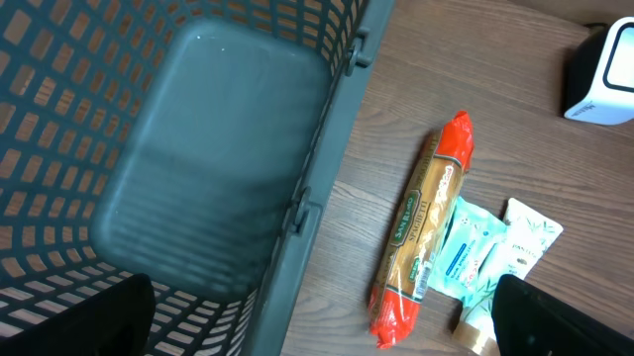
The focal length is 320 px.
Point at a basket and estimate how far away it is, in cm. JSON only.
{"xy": [181, 102], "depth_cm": 44.3}
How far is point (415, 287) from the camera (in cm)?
38.1
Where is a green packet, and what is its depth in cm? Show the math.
Pixel: (476, 230)
Edge pixels: (451, 296), (484, 208)
Size in the image = sqrt((484 - 451)^2 + (296 - 208)^2) = 94 px
Actual size ≈ 12.4 cm
Distance from the camera = focal length * actual size / size in the image = 320 * 12.4 / 94 = 42.2 cm
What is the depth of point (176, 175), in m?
0.427
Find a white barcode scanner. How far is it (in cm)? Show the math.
Pixel: (599, 85)
Edge pixels: (599, 32), (599, 123)
Size in the image = 123 - 32 = 91 px
Actual size ≈ 12.9 cm
Distance from the camera = focal length * actual size / size in the image = 320 * 12.9 / 91 = 45.4 cm
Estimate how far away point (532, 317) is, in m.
0.076
